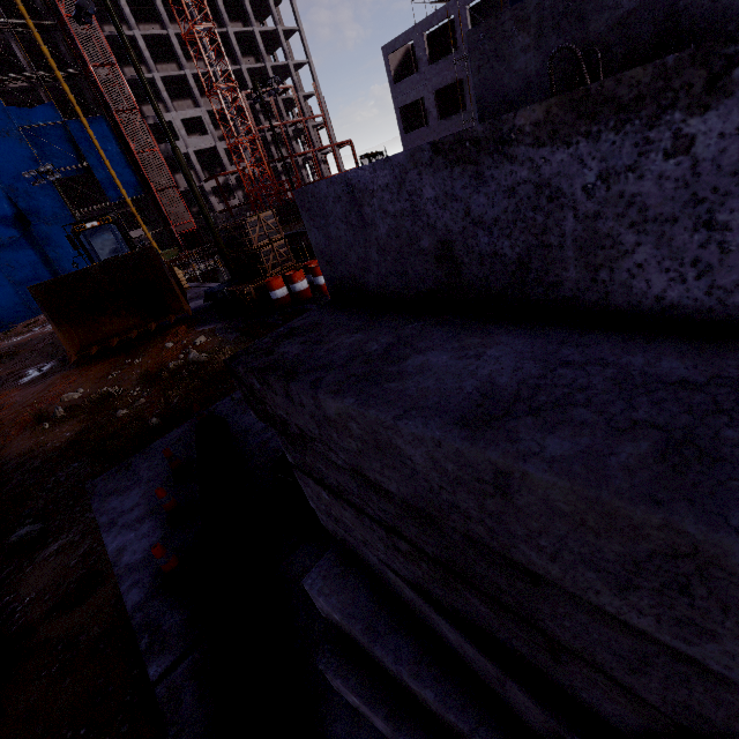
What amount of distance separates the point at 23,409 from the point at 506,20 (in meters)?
13.5

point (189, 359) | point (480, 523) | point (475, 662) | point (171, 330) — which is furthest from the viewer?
point (171, 330)

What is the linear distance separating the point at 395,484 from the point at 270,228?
12.4m

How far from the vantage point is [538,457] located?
621 millimetres

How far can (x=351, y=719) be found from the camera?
7.61 ft

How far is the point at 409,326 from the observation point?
1263 millimetres

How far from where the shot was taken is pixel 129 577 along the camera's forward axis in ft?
12.6

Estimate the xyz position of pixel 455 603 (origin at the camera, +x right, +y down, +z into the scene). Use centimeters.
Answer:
(28, 77, 122)

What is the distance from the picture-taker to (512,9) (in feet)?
6.56

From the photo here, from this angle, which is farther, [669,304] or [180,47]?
[180,47]

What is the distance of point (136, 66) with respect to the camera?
13203 millimetres

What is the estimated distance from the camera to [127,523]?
182 inches

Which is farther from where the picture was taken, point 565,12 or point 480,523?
point 565,12

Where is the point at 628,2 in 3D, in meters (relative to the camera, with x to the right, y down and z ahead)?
(1.23, -1.73, 1.75)

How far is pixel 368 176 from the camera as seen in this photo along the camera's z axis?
1236 millimetres

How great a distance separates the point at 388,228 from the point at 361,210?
0.44 feet

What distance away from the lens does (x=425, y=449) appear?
799 millimetres

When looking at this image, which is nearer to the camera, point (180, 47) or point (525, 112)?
point (525, 112)

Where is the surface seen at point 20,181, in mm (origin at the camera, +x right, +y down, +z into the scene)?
(-34415, -18488, 36406)

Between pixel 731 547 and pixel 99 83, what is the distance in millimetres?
56000

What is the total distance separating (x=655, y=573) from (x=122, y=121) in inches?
2178

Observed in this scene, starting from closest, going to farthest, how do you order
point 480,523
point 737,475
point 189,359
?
point 737,475
point 480,523
point 189,359

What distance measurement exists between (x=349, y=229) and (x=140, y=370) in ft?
35.4
